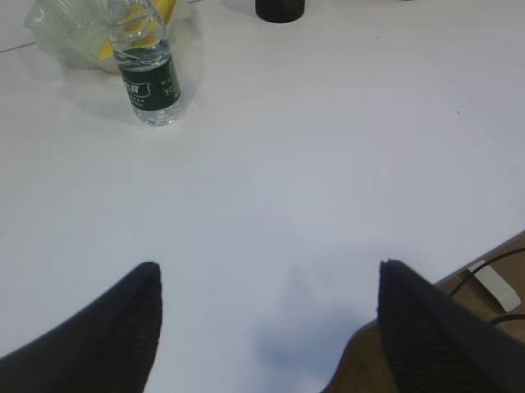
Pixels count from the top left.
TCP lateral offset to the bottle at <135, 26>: Left by 12.9 cm.
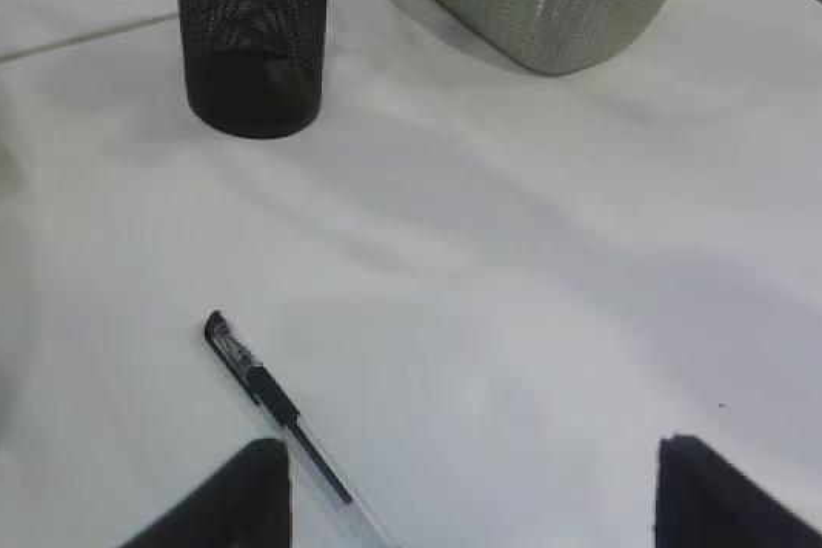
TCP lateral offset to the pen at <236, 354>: Left by 10.8 cm.
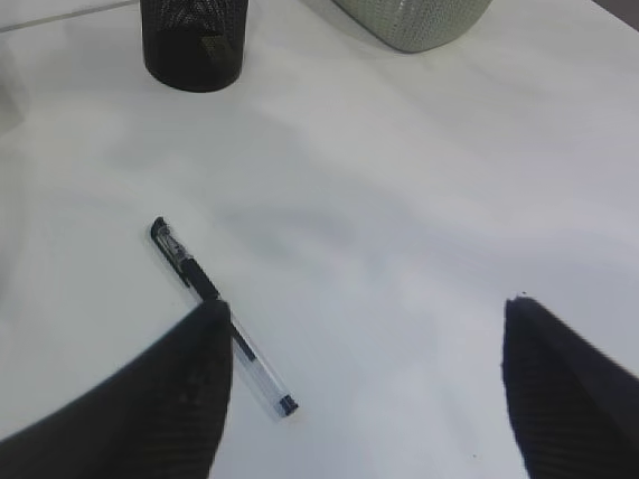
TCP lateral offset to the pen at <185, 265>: Left by 11.2 cm.
